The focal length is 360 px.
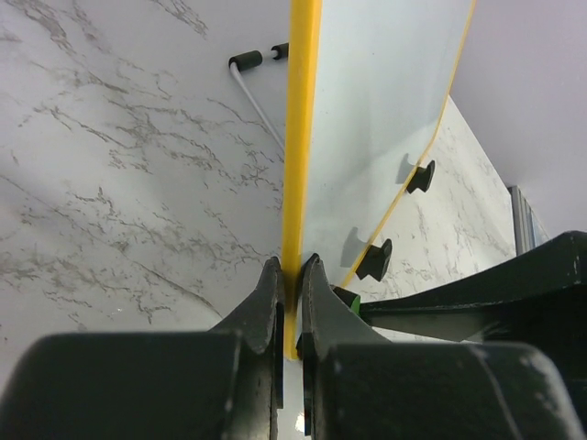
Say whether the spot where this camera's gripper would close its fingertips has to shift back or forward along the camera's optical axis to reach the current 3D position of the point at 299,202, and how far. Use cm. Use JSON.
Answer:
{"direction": "back", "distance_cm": 3.8}

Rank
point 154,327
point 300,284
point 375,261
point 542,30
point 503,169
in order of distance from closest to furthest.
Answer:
1. point 300,284
2. point 154,327
3. point 375,261
4. point 542,30
5. point 503,169

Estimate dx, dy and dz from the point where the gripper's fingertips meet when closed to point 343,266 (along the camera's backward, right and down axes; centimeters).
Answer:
(-5.9, 2.8, 0.7)

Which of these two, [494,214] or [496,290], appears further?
[494,214]

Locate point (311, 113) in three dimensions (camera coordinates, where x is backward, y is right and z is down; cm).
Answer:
(-9.8, 0.3, -2.9)

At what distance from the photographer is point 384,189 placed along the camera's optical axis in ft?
0.81

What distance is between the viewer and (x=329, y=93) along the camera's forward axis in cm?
10.6

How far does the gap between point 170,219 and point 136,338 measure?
15.6cm

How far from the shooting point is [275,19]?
11.56 inches

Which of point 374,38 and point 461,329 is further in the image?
point 461,329

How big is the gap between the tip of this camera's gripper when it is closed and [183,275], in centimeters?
6.3

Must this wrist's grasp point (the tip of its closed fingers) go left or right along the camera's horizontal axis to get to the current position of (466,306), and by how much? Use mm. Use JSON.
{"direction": "right", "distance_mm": 74}

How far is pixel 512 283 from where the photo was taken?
14.2 cm

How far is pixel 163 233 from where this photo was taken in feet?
0.58

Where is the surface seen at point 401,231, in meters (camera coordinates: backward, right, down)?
(-0.348, 0.099, 0.010)

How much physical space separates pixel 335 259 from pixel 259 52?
16.9cm

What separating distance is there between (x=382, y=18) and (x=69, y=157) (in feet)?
0.46

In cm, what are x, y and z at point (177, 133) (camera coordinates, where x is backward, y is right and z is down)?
(-19.8, -6.7, -4.9)

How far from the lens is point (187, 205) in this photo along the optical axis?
7.50 inches

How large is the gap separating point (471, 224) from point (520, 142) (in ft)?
0.99

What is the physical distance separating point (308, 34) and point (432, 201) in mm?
370

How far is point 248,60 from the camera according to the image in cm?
24.9

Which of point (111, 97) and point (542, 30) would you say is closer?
point (111, 97)

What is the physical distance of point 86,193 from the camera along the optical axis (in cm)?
15.7

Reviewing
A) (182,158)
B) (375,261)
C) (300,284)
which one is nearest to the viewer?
(300,284)

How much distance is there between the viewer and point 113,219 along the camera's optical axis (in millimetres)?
162

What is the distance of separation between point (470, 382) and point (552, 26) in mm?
690
